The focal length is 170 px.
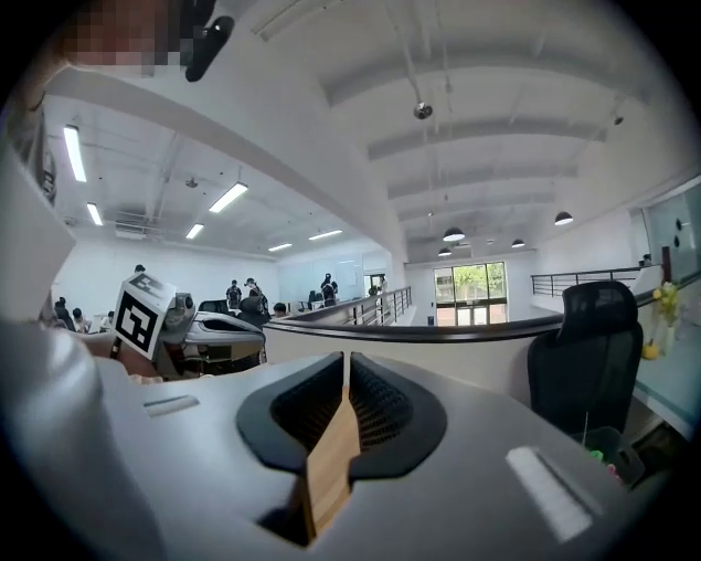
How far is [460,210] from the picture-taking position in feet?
14.327

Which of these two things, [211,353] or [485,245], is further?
[485,245]

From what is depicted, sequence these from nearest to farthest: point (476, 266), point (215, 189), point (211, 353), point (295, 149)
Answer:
1. point (211, 353)
2. point (295, 149)
3. point (215, 189)
4. point (476, 266)

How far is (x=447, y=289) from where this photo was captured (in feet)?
20.837

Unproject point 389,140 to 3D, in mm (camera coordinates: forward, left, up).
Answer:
(2475, -708, 2544)

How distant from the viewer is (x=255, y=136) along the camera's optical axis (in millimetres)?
826

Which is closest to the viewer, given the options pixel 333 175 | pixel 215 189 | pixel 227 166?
pixel 333 175

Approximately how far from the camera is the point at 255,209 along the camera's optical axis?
4356 mm

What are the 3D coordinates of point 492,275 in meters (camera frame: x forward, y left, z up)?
(5.708, -5.883, 0.176)

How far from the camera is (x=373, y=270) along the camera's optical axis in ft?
18.635

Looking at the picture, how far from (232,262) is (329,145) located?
6.421m

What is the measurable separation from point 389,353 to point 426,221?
5866 millimetres

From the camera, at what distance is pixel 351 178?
227.3 centimetres

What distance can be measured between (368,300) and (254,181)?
11.752 ft

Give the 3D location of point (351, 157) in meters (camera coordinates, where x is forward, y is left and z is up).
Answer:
(2.355, -0.019, 2.004)

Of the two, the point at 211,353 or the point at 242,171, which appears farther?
the point at 242,171

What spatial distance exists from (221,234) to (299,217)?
3.213 meters

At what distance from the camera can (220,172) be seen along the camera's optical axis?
2560mm

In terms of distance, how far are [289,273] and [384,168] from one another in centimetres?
541.9

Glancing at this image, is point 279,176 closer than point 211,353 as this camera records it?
No

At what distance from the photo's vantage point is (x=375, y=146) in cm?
262.7

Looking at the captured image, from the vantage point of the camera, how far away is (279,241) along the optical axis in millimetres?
6765

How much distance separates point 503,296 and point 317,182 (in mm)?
8006
